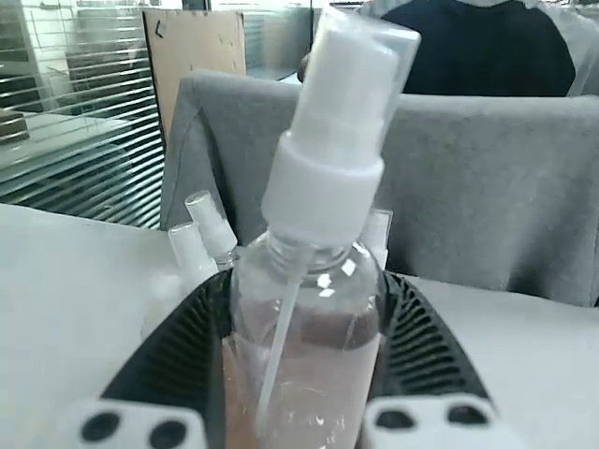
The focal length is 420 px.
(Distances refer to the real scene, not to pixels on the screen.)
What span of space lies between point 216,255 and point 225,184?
23.1 cm

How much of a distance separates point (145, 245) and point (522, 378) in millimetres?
424

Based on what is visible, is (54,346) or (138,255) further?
(138,255)

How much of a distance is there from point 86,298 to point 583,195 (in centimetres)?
48.7

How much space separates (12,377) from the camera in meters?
0.323

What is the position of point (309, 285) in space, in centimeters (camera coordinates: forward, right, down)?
(10.5, 0.0, 1.5)

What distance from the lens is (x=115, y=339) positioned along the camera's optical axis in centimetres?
36.6

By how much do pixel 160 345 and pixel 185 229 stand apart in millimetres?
159

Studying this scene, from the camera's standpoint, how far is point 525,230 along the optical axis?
1.397 ft

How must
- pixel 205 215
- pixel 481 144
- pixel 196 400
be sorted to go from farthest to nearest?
pixel 481 144, pixel 205 215, pixel 196 400

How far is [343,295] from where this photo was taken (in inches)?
4.24

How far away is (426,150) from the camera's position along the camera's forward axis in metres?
0.410

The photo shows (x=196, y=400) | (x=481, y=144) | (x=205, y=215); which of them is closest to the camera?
(x=196, y=400)

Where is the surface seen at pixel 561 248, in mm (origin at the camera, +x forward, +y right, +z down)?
(428, 256, 24)

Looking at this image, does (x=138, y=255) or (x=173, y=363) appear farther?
(x=138, y=255)

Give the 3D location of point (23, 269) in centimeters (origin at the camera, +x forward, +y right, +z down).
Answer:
(45.8, -30.8, 4.9)

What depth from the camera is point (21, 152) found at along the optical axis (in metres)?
0.838

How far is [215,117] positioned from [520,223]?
1.109 ft

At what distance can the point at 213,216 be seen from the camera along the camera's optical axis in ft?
0.952

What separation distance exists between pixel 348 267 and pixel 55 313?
1.249 feet

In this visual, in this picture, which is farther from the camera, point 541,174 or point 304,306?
point 541,174

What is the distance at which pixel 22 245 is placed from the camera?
0.505 m

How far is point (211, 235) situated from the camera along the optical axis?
290 millimetres
